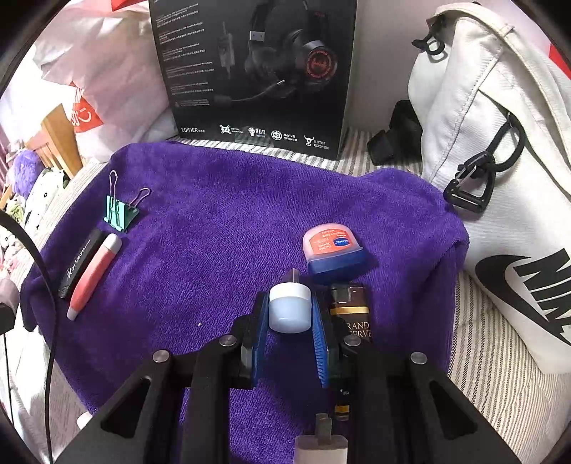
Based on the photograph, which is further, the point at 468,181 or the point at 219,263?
the point at 219,263

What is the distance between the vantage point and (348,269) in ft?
0.405

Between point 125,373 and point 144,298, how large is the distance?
5.8 cm

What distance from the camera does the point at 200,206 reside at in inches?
6.72

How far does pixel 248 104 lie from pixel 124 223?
164mm

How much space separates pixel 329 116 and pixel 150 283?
0.203 metres

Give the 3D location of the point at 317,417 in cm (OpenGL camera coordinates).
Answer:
(1.4, -9.2, -8.9)

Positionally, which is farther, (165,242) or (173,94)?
(173,94)

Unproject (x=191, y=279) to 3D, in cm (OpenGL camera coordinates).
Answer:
(-6.7, -2.5, -13.7)

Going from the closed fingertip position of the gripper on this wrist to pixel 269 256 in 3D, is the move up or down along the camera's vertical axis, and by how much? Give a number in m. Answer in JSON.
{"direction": "up", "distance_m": 0.027}

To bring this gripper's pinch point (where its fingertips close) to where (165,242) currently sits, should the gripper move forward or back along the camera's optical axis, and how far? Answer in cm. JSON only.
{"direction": "forward", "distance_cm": 2.4}

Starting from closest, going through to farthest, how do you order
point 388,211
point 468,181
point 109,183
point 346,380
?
point 346,380, point 468,181, point 388,211, point 109,183

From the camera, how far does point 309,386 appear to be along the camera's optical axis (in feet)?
0.333

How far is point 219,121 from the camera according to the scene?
0.211 meters

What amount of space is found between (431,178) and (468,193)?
0.125 ft

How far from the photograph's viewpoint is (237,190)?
0.169 metres

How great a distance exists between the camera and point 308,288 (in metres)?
0.115

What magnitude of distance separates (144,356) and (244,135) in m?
0.228

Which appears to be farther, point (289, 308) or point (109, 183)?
point (109, 183)

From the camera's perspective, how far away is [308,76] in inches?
5.73

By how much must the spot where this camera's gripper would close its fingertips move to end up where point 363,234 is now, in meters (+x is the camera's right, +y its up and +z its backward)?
(0.049, 0.042, -0.015)

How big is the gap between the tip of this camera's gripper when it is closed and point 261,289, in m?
0.021

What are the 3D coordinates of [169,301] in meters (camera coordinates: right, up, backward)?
(-0.081, -0.039, -0.127)

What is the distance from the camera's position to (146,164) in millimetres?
184

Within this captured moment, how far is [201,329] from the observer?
119 mm

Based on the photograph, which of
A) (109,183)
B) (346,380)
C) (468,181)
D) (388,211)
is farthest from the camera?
(109,183)

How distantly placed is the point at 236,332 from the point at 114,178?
0.224 metres
